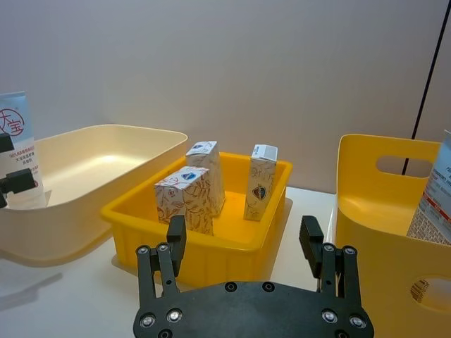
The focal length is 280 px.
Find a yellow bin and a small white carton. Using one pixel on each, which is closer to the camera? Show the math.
Yellow bin: pixel (378, 201), depth ~ 46.2 cm
Small white carton: pixel (263, 158), depth ~ 37.0 cm
Compare the depths: 37.0 < 46.2
Closer to the camera: small white carton
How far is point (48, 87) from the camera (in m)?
0.681
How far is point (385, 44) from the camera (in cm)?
40.3
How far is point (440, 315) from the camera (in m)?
0.200
